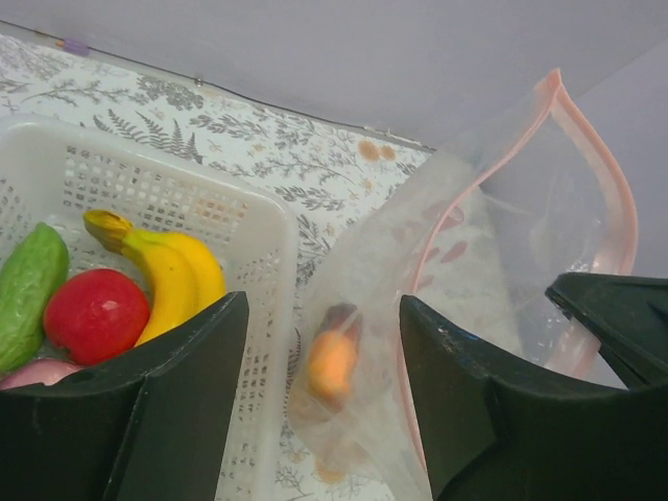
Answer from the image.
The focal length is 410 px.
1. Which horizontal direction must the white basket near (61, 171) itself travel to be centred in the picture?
right
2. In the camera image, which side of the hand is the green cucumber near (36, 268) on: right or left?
left
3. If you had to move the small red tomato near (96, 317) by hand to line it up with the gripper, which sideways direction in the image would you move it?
right
